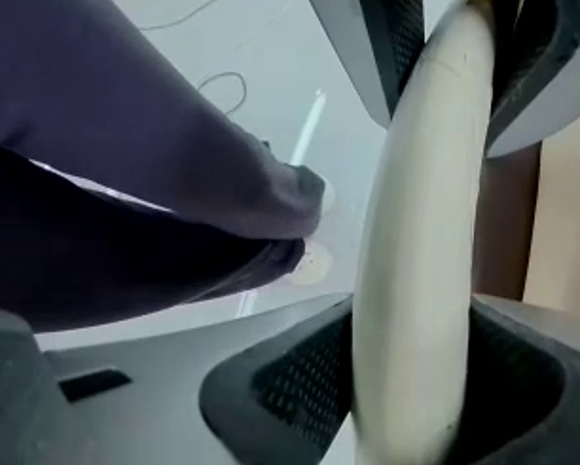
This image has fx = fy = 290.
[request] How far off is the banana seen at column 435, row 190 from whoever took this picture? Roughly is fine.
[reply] 75 millimeters.
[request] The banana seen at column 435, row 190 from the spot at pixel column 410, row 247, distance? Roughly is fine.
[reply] 18 millimeters.
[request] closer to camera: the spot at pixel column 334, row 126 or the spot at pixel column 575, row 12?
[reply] The spot at pixel column 575, row 12.
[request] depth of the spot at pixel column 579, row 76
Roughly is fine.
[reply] 47 millimeters.
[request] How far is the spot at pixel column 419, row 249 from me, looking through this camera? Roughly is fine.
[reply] 75 millimeters.
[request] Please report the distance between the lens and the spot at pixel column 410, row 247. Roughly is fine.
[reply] 77 millimeters.
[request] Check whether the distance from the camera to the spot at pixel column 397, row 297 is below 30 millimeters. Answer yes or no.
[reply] No.
